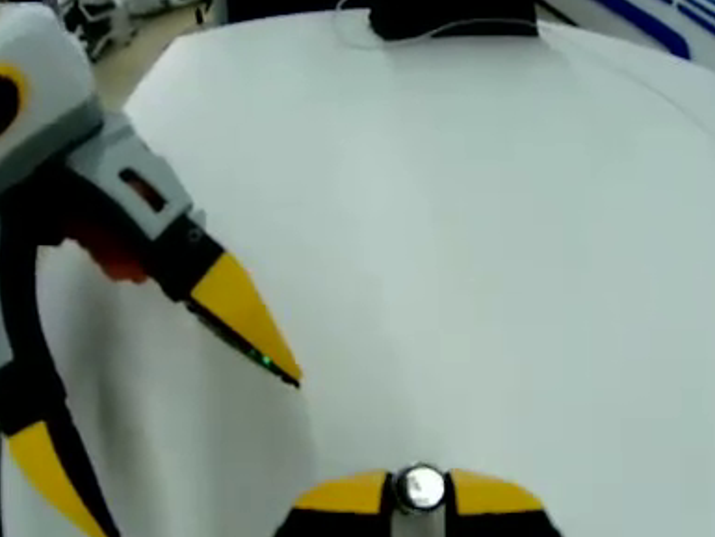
Prompt: Is the camera closer to the point at column 582, row 13 than to the point at column 218, row 415?
Response: no

Prompt: what is distance of the point at column 522, row 381 to the camera
Response: 16.5 cm

Prompt: For the point at column 129, row 413 and the point at column 632, row 498, how much farther from the camera is the first?
Response: 3.9 cm

Prompt: I need the actual distance from the point at column 520, row 56 to the point at column 318, row 62, not the on-screen one.
Response: 23.2 cm

Prompt: How far back from the lens is the point at column 520, row 56?
Response: 38.3 cm

